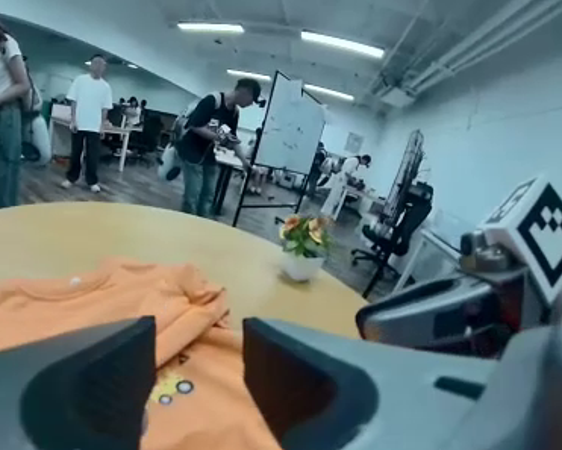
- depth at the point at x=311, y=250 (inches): 19.3
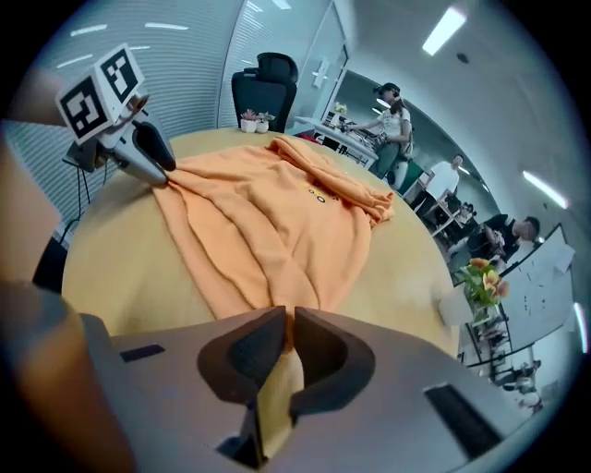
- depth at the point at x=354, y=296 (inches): 6.4
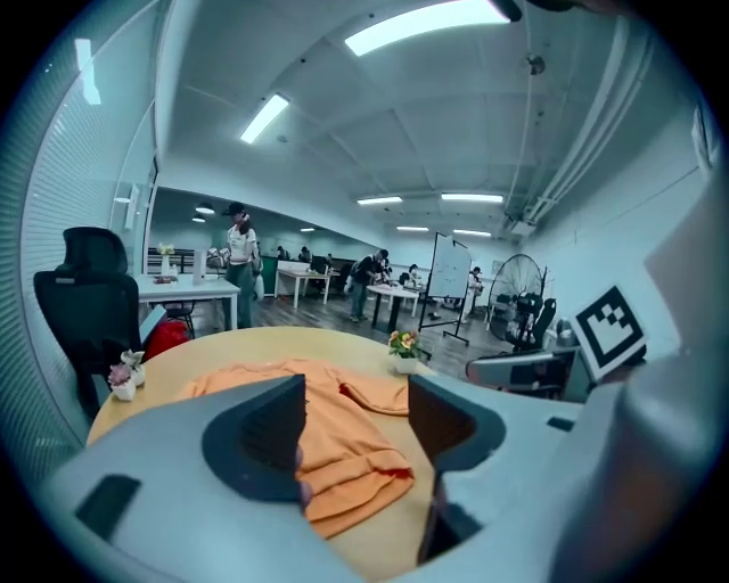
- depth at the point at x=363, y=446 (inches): 10.1
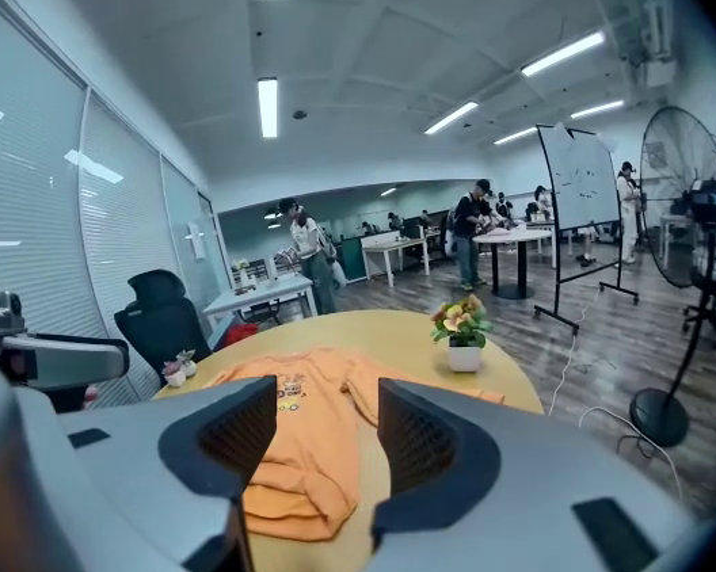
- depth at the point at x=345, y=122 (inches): 139.5
